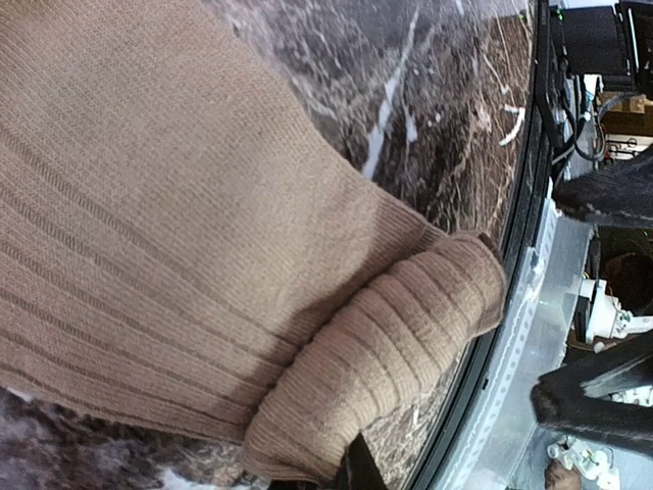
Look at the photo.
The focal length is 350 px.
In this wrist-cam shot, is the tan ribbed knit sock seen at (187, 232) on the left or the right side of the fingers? left
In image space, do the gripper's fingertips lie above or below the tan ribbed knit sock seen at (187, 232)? below
